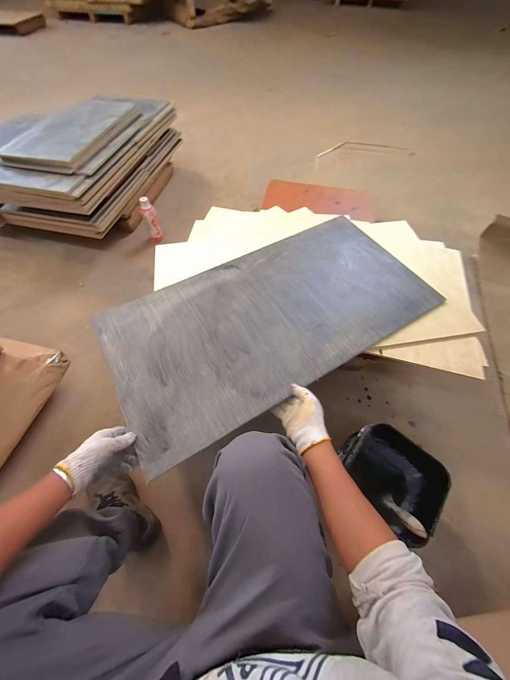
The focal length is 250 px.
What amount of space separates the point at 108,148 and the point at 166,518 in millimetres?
1378

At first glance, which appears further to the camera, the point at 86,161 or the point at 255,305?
the point at 86,161

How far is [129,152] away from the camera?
1.125m

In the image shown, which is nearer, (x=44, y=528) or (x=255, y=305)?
(x=44, y=528)

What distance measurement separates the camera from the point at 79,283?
1.103 meters

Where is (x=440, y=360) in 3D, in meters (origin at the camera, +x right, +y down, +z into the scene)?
(0.511, 0.057, 0.692)

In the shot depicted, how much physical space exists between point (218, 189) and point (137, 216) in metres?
0.517

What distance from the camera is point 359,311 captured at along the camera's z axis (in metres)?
0.731

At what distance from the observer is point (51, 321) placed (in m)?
1.006

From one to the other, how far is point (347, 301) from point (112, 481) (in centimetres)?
83.6

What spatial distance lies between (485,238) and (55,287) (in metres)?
1.924

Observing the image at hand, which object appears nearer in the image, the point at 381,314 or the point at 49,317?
the point at 381,314

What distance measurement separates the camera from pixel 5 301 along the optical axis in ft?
3.444

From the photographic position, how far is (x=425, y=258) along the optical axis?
2.743 ft

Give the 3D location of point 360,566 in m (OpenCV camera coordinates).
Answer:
(0.157, 0.338, 0.376)

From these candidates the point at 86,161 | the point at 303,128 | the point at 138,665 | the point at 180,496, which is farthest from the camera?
the point at 303,128

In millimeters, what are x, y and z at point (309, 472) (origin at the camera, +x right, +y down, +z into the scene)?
(104, 254, 480)

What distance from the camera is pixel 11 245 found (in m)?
1.215

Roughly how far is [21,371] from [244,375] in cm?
68.0

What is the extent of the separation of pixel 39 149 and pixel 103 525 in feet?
4.619

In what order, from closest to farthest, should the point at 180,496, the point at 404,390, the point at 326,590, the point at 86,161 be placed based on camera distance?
the point at 326,590 → the point at 180,496 → the point at 404,390 → the point at 86,161

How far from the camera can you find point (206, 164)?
159.7 cm

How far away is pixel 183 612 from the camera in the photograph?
59.8 cm
